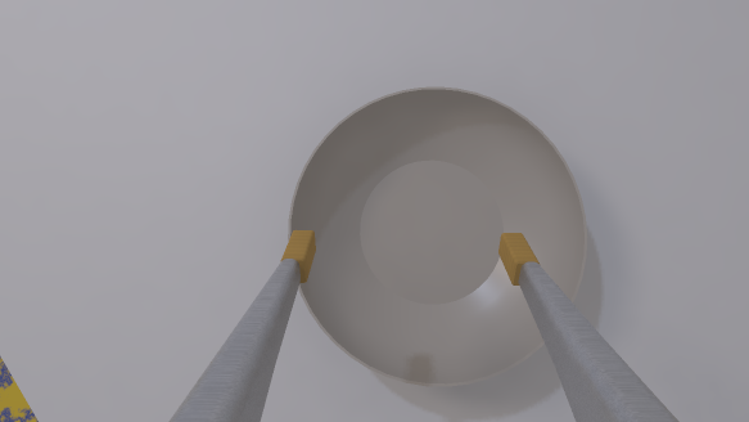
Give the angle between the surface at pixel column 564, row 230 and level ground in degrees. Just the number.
56
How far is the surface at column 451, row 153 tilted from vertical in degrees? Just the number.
62
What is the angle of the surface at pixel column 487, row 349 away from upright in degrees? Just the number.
39
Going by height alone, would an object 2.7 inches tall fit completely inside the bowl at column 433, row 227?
No.
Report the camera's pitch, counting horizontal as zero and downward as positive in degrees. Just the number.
82
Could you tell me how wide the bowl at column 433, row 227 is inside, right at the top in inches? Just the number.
7.3
